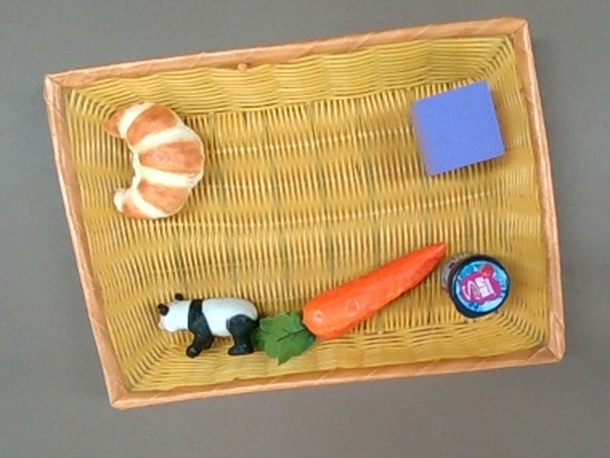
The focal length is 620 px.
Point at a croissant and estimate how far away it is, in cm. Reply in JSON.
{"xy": [166, 150], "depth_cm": 51.4}
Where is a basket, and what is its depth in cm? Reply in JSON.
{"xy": [315, 192], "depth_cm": 56.6}
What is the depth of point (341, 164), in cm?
56.2
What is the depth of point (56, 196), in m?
0.572
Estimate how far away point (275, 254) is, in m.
0.573
